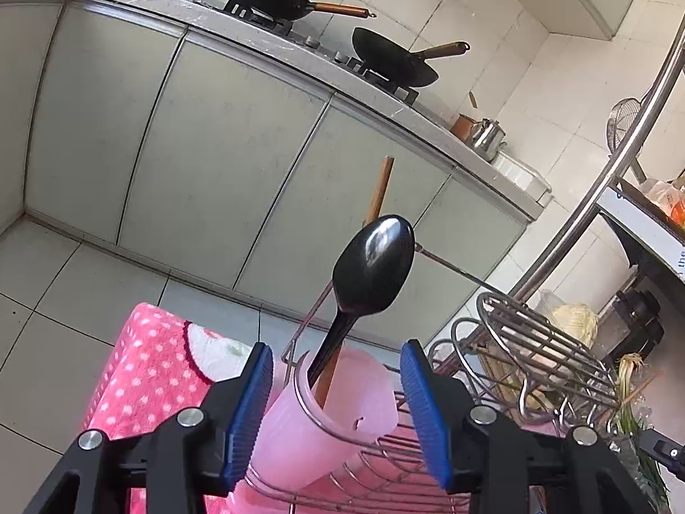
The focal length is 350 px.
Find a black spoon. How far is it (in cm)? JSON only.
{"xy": [372, 267], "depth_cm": 16.9}
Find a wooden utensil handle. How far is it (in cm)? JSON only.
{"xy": [454, 48], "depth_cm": 71.8}
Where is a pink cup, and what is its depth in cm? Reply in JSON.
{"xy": [292, 453], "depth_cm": 18.3}
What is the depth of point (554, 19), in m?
1.024
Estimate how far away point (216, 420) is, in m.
0.076
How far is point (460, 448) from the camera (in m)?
0.069
